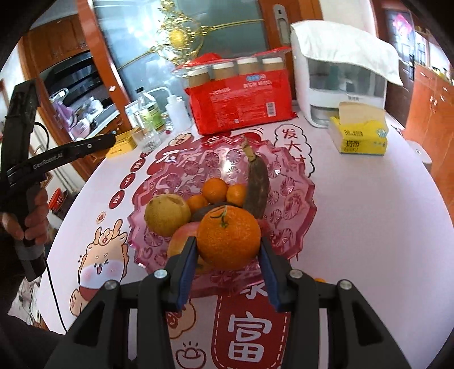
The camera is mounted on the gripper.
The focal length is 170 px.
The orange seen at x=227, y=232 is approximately 4.1 centimetres in width.
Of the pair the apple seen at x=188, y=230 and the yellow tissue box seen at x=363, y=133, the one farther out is the yellow tissue box.
